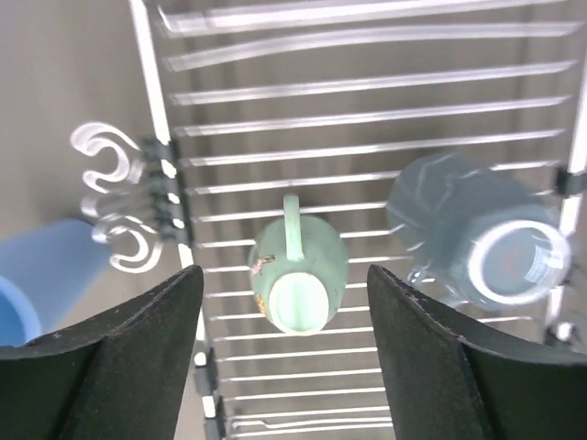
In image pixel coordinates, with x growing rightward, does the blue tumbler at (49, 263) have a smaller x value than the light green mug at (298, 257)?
Yes.
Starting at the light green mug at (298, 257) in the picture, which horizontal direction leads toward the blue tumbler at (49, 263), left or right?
Left.
